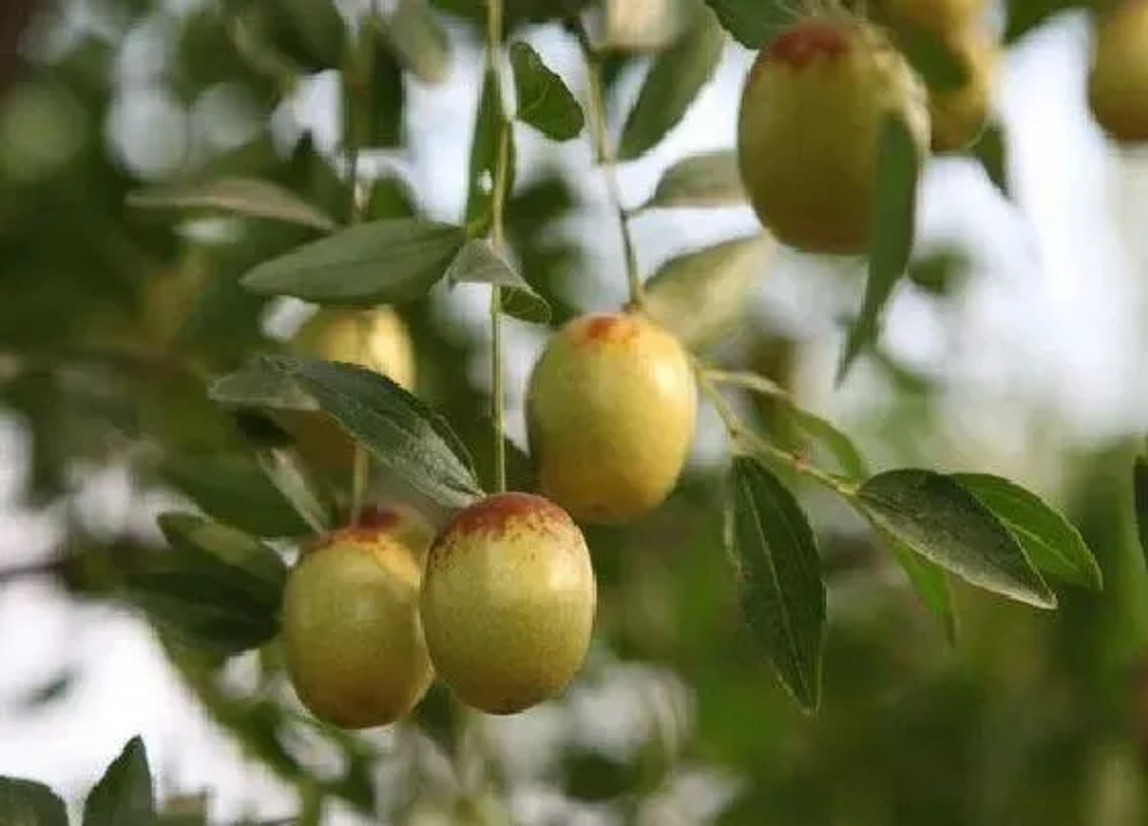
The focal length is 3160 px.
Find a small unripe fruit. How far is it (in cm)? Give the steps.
Position in the image: (823, 130)
Opposite edges: (798, 246), (847, 19)
Size in the image = sqrt((847 - 798)**2 + (246 - 19)**2) = 232 px
True size ~ 3.3 cm
Distance = focal length * true size / size in the image = 3160 * 3.3 / 232 = 44.9 cm
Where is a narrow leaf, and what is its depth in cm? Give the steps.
Position in the image: (886, 234)
Opposite edges: (843, 380), (903, 119)
Size in the image = sqrt((903 - 843)**2 + (380 - 119)**2) = 268 px
True size ~ 3.5 cm
Distance = focal length * true size / size in the image = 3160 * 3.5 / 268 = 41.3 cm
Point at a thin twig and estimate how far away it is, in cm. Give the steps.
Position in the image: (609, 160)
Opposite edges: (579, 21), (638, 306)
Size in the image = sqrt((638 - 579)**2 + (306 - 21)**2) = 291 px
True size ~ 4.8 cm
Distance = focal length * true size / size in the image = 3160 * 4.8 / 291 = 52.1 cm
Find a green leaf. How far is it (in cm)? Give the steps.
Position in the image: (365, 419)
Opposite edges: (251, 363), (480, 488)
Size in the image = sqrt((480 - 251)**2 + (488 - 363)**2) = 261 px
True size ~ 3.7 cm
Distance = focal length * true size / size in the image = 3160 * 3.7 / 261 = 44.8 cm
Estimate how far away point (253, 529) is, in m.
0.515
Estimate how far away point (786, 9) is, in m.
0.471
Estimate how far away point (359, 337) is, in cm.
50.0
